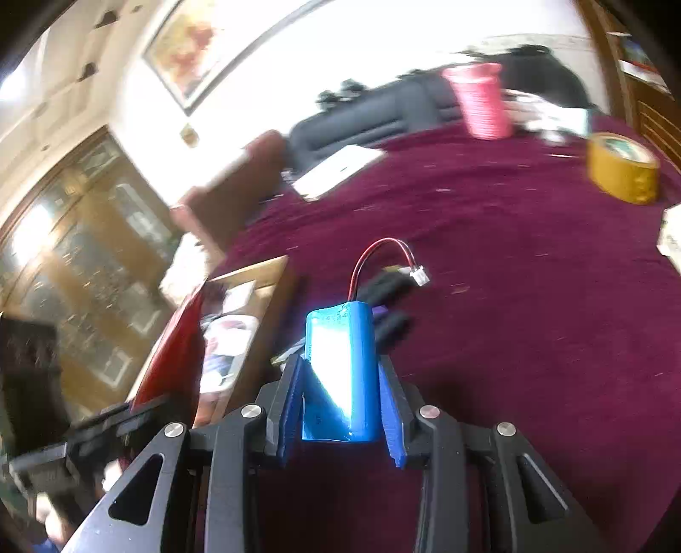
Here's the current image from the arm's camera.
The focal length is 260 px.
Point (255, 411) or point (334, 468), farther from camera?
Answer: point (334, 468)
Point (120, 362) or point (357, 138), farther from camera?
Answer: point (120, 362)
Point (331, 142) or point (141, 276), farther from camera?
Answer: point (141, 276)
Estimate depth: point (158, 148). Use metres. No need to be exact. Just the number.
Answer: 2.1
